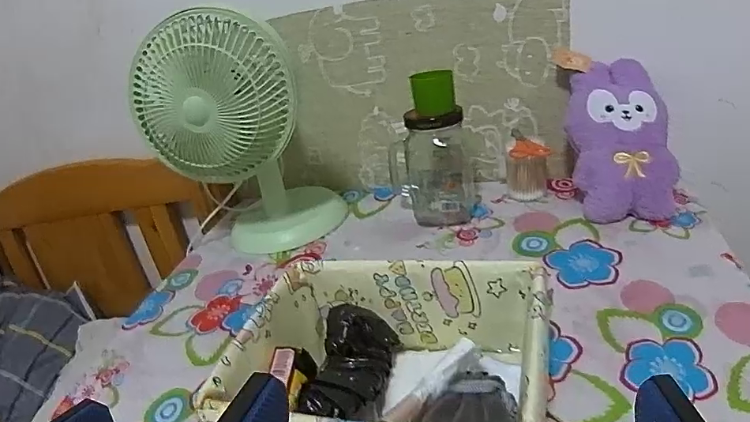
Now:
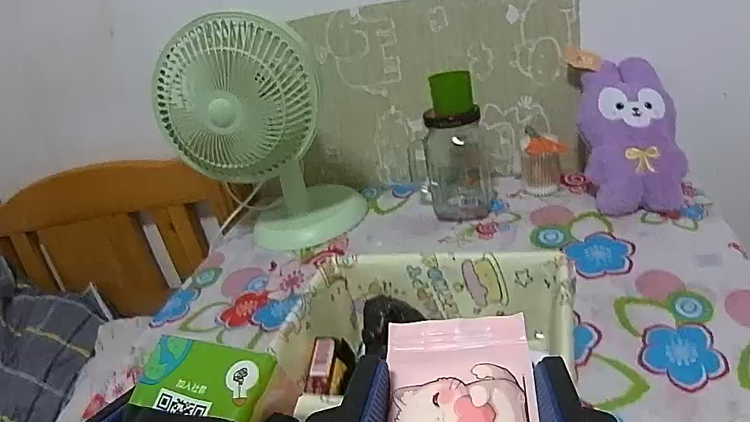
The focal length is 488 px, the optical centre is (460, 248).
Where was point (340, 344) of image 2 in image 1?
[300, 354]
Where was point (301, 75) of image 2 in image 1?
[277, 73]
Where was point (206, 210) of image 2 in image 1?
[188, 211]
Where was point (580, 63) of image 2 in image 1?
[570, 64]
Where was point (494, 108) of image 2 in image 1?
[480, 110]
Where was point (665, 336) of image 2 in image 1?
[650, 351]
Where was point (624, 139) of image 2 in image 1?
[613, 143]
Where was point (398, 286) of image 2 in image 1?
[364, 294]
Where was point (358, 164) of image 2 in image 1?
[340, 166]
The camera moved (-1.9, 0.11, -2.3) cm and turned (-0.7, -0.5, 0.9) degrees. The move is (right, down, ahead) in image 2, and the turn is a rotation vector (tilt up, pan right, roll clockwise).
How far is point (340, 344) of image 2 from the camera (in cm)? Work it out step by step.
In image 1: (300, 354)
Lens distortion: too large to triangulate
Depth by eye: about 34.4 cm
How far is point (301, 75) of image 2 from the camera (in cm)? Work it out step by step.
In image 1: (277, 73)
Lens distortion: too large to triangulate
Depth by eye: about 49.2 cm
